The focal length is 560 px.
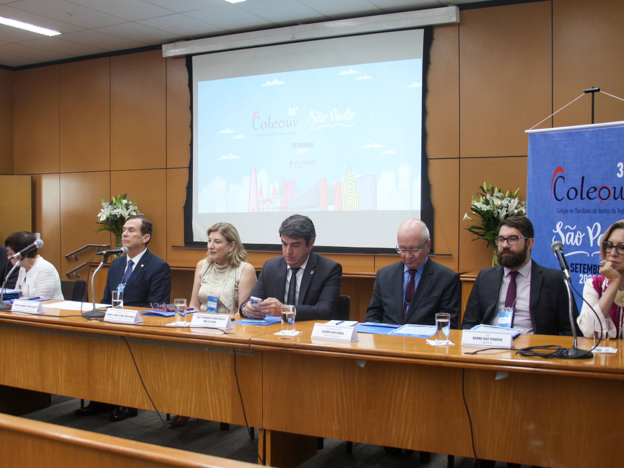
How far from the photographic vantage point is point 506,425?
6.52 ft

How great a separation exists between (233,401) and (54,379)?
46.3 inches

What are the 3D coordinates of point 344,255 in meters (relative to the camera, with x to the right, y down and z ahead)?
(0.34, 0.22, 5.75)

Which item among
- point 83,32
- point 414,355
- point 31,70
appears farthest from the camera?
point 31,70

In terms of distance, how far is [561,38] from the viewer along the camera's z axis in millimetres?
4857

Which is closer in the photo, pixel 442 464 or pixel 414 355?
pixel 414 355

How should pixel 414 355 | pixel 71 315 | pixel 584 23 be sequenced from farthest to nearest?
pixel 584 23, pixel 71 315, pixel 414 355

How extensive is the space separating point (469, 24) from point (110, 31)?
3.89 m

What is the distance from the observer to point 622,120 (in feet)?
14.7

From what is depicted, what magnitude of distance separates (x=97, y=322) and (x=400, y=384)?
1619 mm

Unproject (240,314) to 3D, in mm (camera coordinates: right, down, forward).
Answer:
(-401, 450, 3110)

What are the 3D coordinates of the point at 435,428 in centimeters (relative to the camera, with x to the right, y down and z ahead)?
(47, 74, 209)

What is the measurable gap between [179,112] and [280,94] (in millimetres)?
1362

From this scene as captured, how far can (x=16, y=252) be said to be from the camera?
13.4 feet

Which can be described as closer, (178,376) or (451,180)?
(178,376)

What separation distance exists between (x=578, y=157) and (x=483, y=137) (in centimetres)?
136

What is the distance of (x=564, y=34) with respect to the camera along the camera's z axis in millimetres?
4849

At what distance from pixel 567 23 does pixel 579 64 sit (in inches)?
15.0

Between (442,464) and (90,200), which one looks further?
(90,200)

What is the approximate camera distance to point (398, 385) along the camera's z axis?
2.15m

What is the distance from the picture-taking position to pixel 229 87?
630 centimetres

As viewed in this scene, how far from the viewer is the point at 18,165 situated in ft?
26.0

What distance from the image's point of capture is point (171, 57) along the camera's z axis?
6.65m
